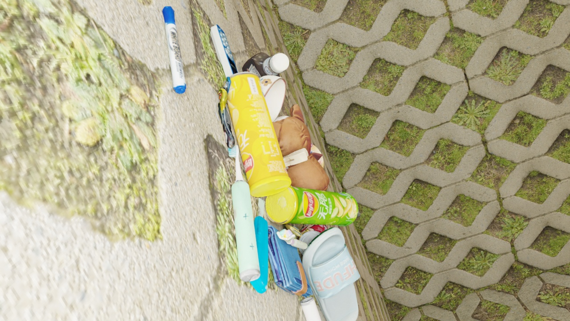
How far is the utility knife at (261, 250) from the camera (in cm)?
61.3
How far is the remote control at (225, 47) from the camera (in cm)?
80.0
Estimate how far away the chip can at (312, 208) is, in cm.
79.0
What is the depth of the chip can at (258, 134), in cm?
70.6
